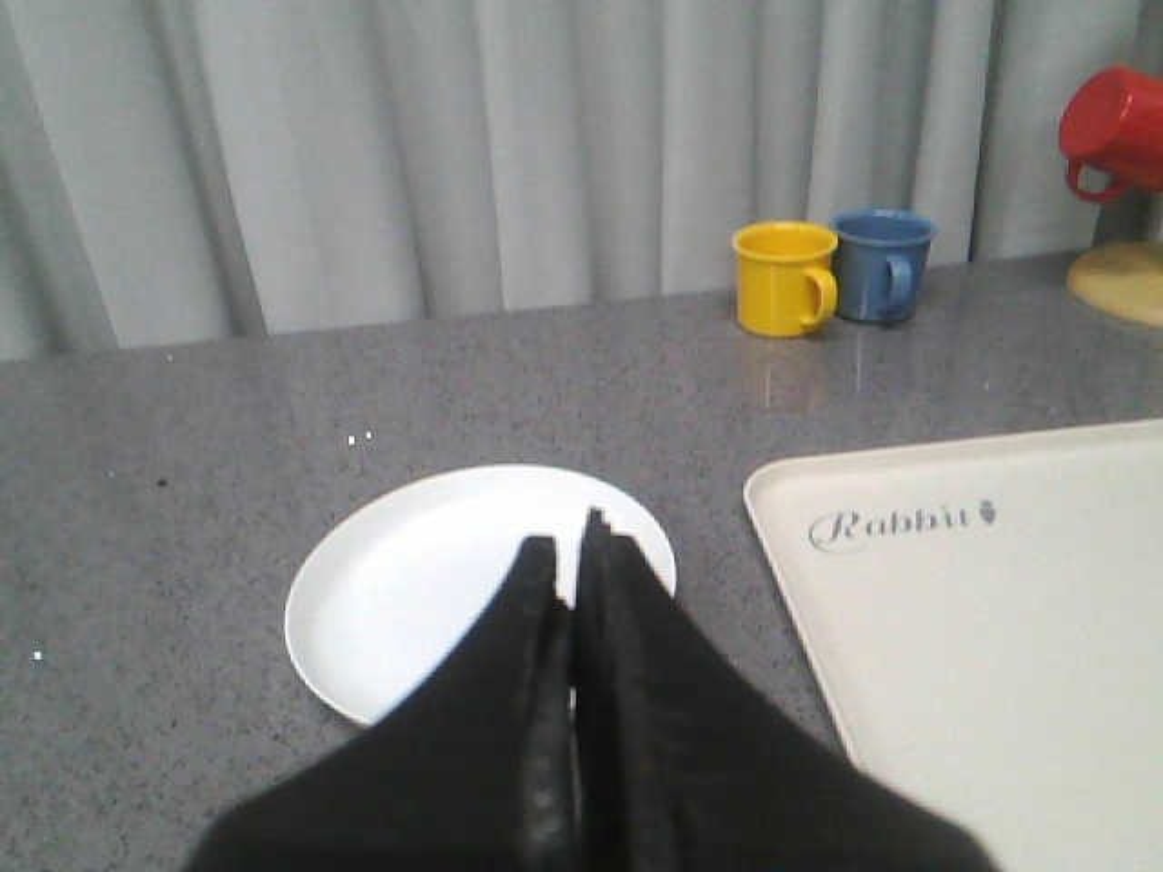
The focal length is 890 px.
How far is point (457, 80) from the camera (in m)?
0.66
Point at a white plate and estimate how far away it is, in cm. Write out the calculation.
Pixel: (409, 591)
Endpoints: (287, 648), (634, 498)
Apparent span = sqrt((634 - 287)^2 + (648 - 498)^2) = 378 px
Real span: about 18.5 cm
Distance from the camera = focal length * real span / apparent span = 890 * 18.5 / 378 = 43.6 cm
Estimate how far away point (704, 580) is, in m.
0.45
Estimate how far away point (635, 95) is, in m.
0.68
